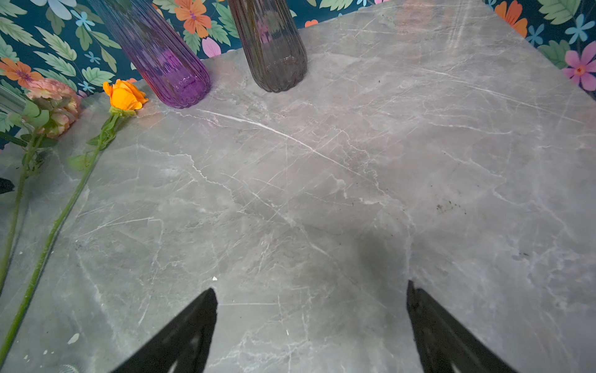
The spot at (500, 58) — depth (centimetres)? roughly 29.5 cm
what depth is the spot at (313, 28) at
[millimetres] roughly 455 mm
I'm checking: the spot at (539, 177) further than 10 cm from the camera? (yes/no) yes
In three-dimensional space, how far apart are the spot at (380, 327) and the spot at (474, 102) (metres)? roughly 0.275 m
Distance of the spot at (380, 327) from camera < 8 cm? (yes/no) no
